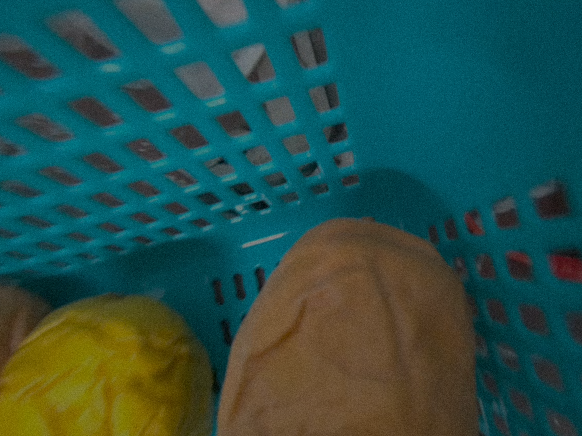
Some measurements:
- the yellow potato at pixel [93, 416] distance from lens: 4 in
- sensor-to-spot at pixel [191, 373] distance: 4 in
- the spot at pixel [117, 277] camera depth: 6 in
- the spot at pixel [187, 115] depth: 3 in
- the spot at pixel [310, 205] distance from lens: 5 in
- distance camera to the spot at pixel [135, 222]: 5 in
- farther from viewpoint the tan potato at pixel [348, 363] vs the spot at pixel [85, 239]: the spot at pixel [85, 239]
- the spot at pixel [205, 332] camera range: 6 in
